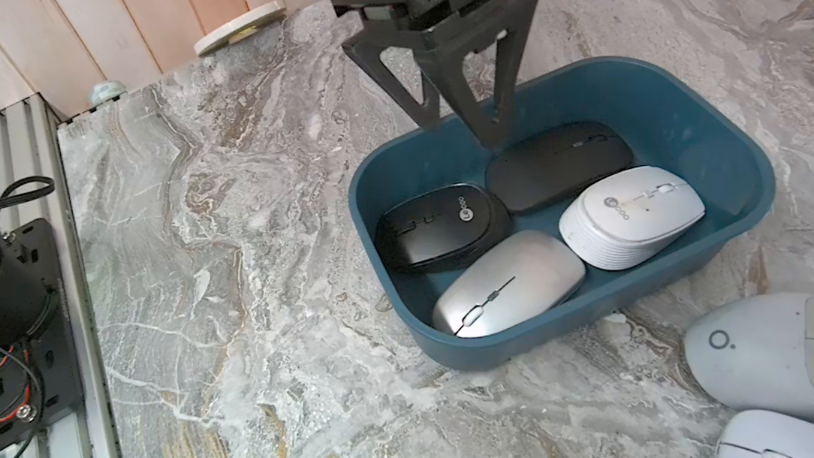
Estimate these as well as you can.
To get the white ribbed mouse located at x=634, y=212 over to the rounded black mouse located at x=442, y=228, would it have to go right or left in the image?
left

Identify the direction, left or right, in which the flat black mouse located at x=563, y=166 must move to be horizontally centred in the picture.
left

Measured from the silver mouse located at x=513, y=281, is the white ribbed mouse located at x=634, y=212 up or down in the camera frame?
up

Given the dark teal-blue plastic storage box located at x=523, y=341, is the rounded black mouse located at x=442, y=228 down or up from it in the picture?
up

Considering the gripper fingers open to 0.02 meters, is the rounded black mouse located at x=442, y=228 too wide to fit between them?
yes

